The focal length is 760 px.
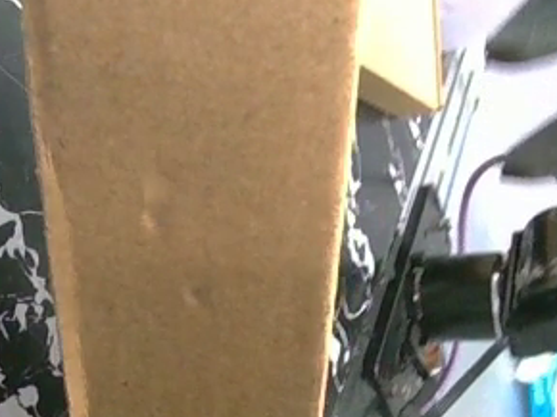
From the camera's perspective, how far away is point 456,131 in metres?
0.717

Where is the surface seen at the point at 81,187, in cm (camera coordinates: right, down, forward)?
(-2.0, -0.2, 7.7)

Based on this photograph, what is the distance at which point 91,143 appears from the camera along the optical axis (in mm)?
76

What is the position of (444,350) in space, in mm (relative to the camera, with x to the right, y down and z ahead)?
(132, 114, 604)

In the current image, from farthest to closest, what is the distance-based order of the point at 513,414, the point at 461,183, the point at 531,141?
the point at 513,414 → the point at 461,183 → the point at 531,141

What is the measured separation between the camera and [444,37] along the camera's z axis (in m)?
0.734

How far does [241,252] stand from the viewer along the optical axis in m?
0.081

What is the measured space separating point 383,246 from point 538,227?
98mm

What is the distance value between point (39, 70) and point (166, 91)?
0.012 m

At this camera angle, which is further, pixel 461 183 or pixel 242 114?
pixel 461 183

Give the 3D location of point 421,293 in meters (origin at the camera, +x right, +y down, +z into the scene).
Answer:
(0.098, 0.059, 0.530)

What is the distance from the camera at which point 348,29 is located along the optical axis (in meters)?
0.073

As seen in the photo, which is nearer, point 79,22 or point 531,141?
point 79,22

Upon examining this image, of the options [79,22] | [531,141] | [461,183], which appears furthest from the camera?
[461,183]

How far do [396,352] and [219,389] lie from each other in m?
0.435

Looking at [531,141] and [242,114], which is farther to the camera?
[531,141]

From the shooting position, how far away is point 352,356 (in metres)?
0.455

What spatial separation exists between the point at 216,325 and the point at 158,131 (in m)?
0.023

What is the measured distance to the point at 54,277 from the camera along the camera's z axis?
82mm

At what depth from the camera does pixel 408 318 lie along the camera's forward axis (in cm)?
52.8

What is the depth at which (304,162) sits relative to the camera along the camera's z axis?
77 mm

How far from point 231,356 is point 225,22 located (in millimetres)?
37

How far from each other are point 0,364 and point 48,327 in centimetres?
2.3
